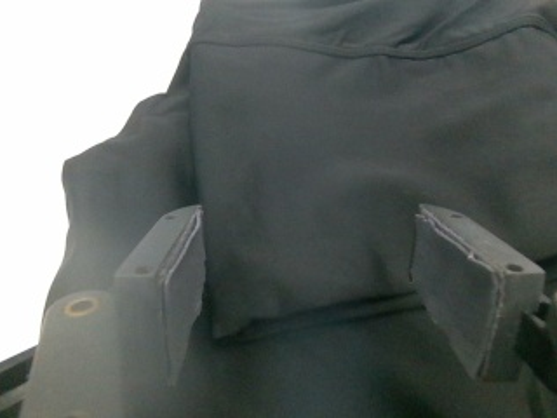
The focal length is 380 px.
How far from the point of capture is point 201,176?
0.12m

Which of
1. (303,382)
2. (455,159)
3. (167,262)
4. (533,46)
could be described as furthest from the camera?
(533,46)

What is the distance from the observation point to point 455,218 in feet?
0.29

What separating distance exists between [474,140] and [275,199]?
0.257 ft

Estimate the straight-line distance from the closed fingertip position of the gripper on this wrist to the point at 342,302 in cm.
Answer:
2.3

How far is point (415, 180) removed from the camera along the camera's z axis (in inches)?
4.89

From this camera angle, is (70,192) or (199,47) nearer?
(70,192)

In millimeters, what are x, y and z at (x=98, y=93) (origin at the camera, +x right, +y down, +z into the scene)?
(-90, -58, 187)

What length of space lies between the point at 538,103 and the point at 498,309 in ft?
0.38

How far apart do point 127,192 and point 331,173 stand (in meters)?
0.07

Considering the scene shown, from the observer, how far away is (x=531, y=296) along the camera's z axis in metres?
0.07

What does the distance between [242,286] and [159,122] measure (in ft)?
0.23

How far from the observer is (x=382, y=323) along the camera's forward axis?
105mm

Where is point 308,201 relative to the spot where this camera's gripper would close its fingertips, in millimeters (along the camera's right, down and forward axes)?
(2, -9, 10)

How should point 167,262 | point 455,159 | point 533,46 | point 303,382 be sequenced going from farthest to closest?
1. point 533,46
2. point 455,159
3. point 303,382
4. point 167,262

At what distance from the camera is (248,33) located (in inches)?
6.55

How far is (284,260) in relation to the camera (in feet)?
0.36

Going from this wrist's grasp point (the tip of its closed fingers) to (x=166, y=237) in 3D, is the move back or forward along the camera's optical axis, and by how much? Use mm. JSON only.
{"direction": "back", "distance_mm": 30}

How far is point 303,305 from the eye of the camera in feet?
0.34

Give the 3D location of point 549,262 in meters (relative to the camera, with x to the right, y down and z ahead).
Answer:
(0.079, 0.016, 0.111)

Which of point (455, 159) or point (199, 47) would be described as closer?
point (455, 159)

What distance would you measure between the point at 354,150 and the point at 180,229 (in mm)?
73

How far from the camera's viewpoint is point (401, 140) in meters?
0.14

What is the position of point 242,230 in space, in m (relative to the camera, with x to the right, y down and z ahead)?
(-0.011, 0.007, 0.115)

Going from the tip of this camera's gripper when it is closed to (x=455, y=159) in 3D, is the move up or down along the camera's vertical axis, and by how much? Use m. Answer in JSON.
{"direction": "up", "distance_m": 0.023}

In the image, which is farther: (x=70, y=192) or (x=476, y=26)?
(x=476, y=26)

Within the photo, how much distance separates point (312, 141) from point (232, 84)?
40 mm
